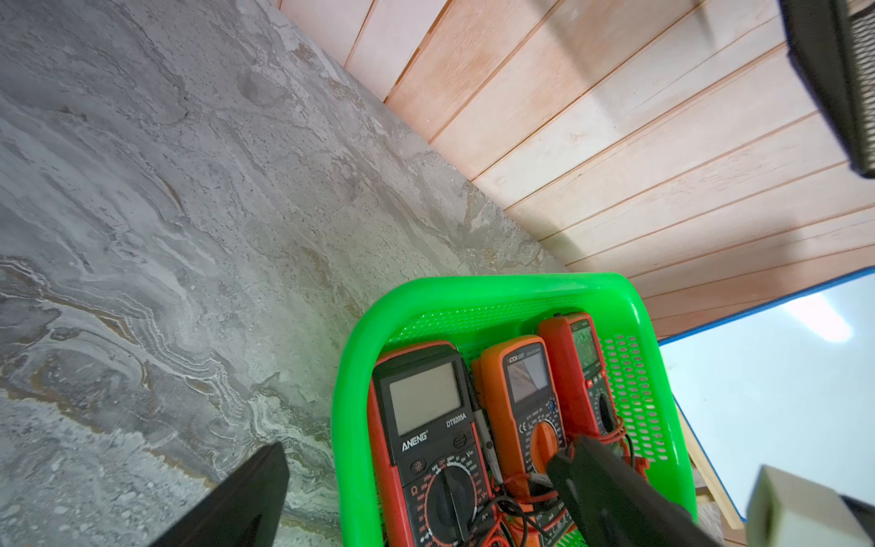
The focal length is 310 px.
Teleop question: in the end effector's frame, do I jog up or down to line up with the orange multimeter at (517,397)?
down

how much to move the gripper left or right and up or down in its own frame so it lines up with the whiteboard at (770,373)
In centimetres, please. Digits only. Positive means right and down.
+37, +14

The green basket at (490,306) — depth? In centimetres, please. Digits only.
22

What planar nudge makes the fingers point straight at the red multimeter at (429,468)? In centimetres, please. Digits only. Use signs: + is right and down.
+0, +12

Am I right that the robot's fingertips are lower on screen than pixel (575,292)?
yes

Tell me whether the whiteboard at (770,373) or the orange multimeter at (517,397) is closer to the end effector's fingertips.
orange multimeter

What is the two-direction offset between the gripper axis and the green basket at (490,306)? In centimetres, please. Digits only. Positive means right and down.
+4, +3

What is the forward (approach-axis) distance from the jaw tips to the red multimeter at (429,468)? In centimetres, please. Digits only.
7

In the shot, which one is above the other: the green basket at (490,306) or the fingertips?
the green basket at (490,306)

